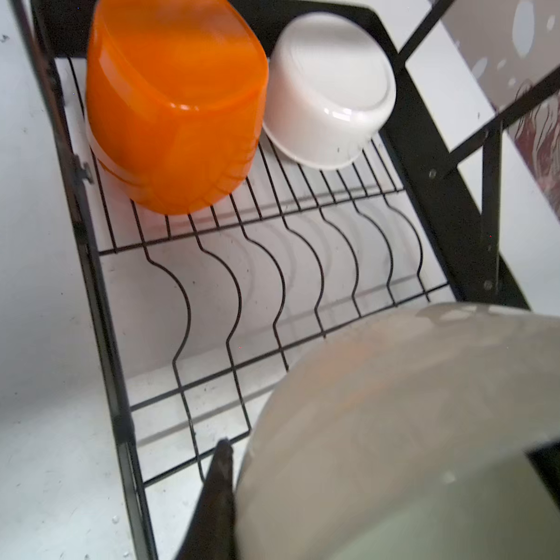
> What's the left-right, up-down, front-back correction to get the jaws on the glossy orange round bowl near 175,57? Report lengths in inches.
left: 1.3, up: 4.2, forward: 5.0
> What's the hand-relative offset to the white round ceramic bowl near 330,88? Report lengths in inches.
right: 2.6, up: 3.8, forward: 7.6
